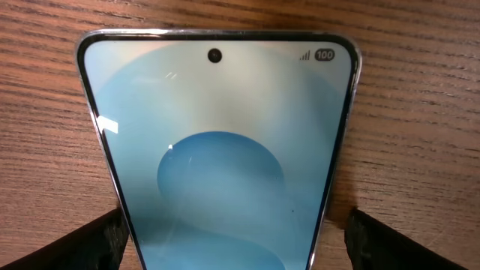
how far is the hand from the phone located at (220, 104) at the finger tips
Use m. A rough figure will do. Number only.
0.05
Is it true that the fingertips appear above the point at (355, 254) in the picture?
yes
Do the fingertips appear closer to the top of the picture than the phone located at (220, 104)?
no
